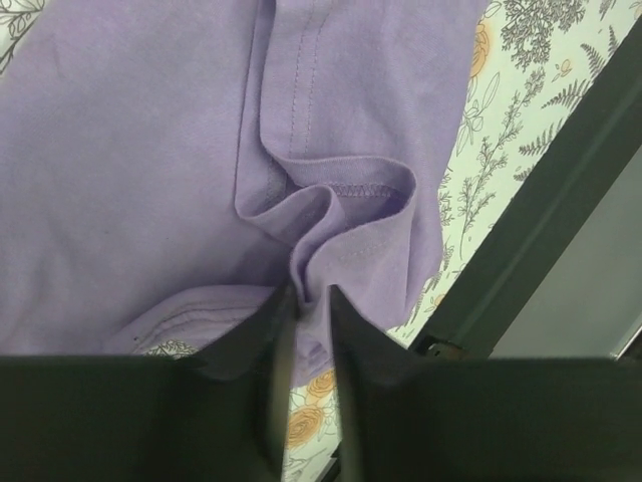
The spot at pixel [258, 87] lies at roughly 6 inches from the camera.
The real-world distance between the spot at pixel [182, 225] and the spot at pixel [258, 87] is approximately 2 inches.
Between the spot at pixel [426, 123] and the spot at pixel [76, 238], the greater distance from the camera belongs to the spot at pixel [426, 123].
